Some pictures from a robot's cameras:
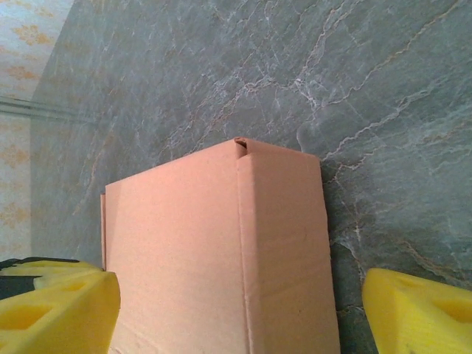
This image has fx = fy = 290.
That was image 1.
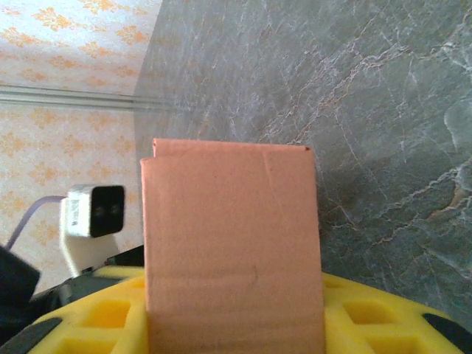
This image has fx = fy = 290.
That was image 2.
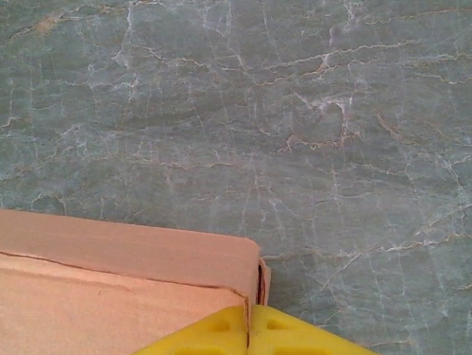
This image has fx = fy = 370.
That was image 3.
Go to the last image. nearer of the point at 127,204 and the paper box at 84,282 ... the paper box at 84,282
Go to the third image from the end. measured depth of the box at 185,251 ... 0.114 m
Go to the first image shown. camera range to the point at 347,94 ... 0.116 m
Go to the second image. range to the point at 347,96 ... 0.139 m
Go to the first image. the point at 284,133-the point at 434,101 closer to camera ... the point at 434,101
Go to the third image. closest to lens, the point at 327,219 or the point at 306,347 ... the point at 306,347
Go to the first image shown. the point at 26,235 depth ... 0.670 m
